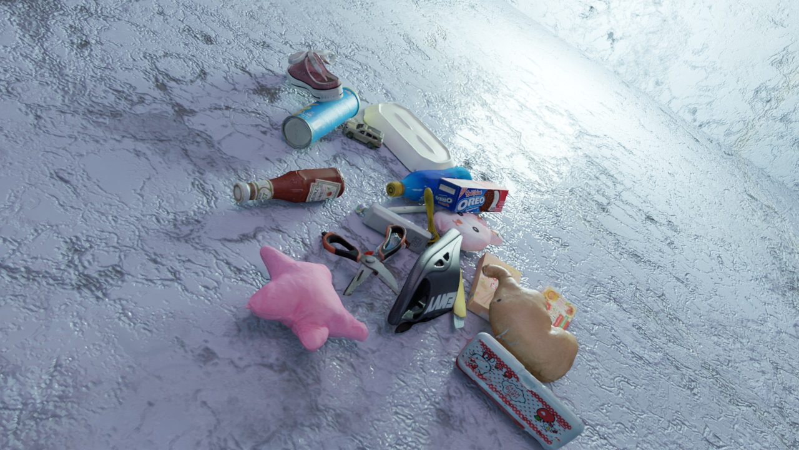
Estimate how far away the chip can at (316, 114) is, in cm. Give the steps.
Opposite edges: (284, 138), (359, 99)
Actual span parallel to the image plane ≈ 17.7 cm
Span in the image = √((359 - 284)² + (138 - 99)²) = 85 px
Focal length ≈ 570 px
Distance from the camera = focal length × actual span / span in the image = 570 × 17.7 / 85 = 118.7 cm
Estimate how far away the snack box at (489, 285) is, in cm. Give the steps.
Opposite edges: (504, 262), (473, 313)
Actual span parallel to the image plane ≈ 11.2 cm
Span in the image = √((504 - 473)² + (313 - 262)²) = 60 px
Distance from the camera = focal length × actual span / span in the image = 570 × 11.2 / 60 = 106.4 cm
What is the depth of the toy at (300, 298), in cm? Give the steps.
Opposite edges: (262, 259), (368, 330)
Actual span parallel to the image plane ≈ 18.1 cm
Span in the image = √((368 - 262)² + (330 - 259)²) = 128 px
Distance from the camera = focal length × actual span / span in the image = 570 × 18.1 / 128 = 80.6 cm
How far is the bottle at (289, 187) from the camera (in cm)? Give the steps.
Opposite edges: (233, 190), (345, 183)
Actual span parallel to the image plane ≈ 19.5 cm
Span in the image = √((345 - 233)² + (190 - 183)²) = 112 px
Distance from the camera = focal length × actual span / span in the image = 570 × 19.5 / 112 = 99.2 cm
